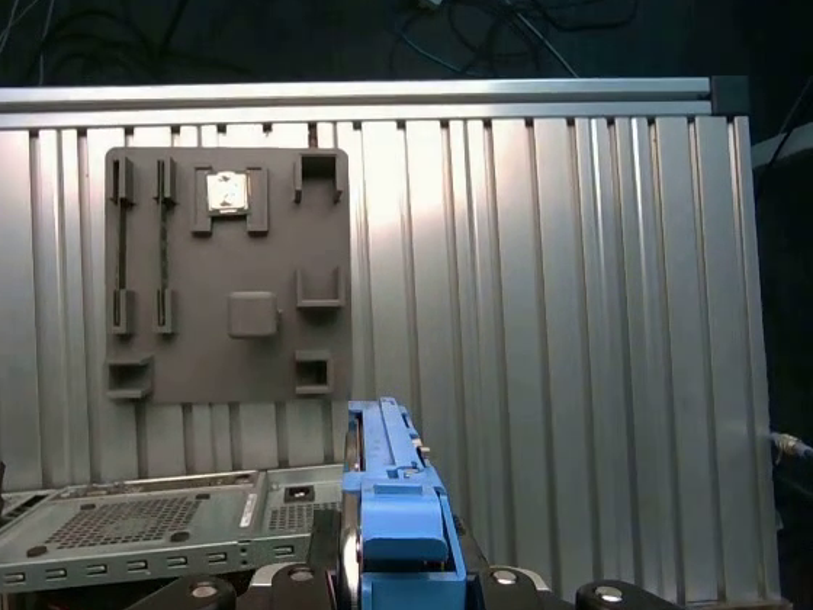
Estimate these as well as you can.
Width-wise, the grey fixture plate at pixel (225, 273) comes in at 20 centimeters.
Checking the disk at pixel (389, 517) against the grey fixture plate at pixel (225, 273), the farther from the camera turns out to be the grey fixture plate.
